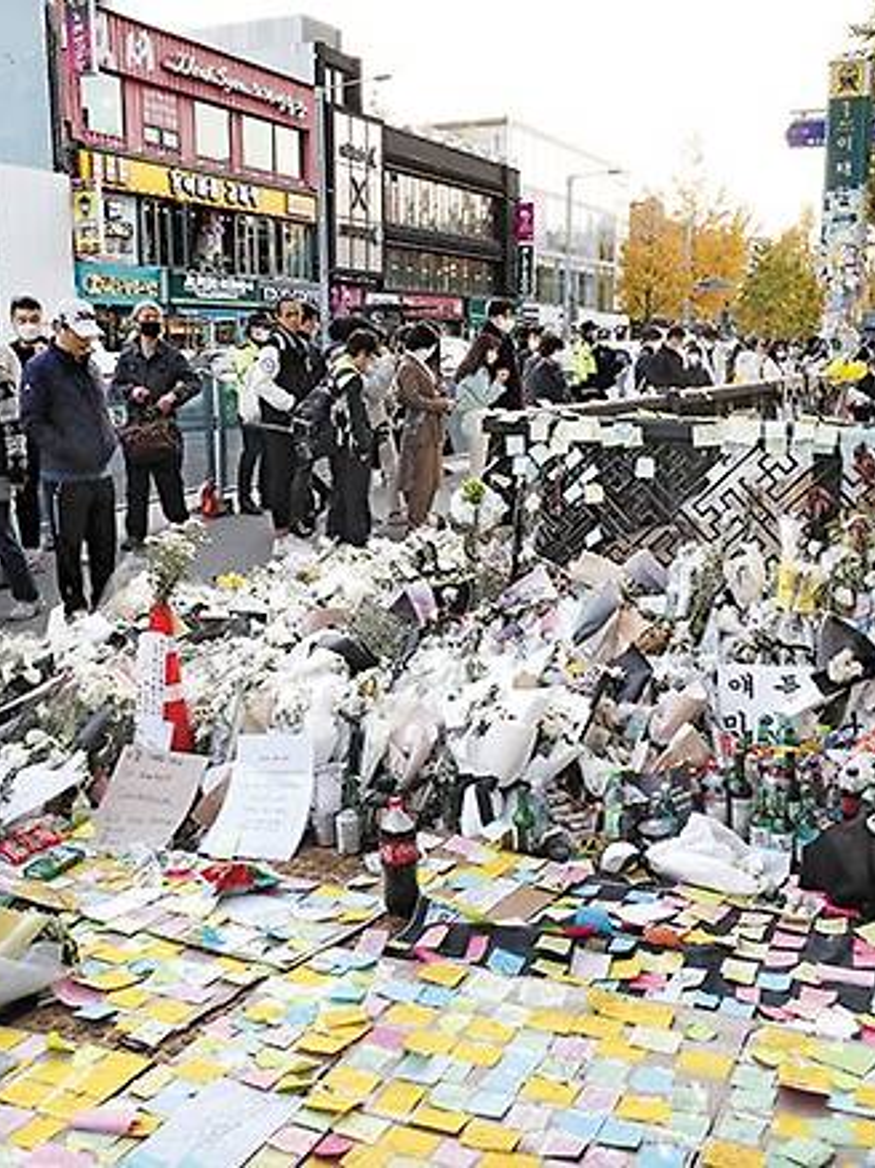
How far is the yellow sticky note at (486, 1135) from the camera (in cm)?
293.2
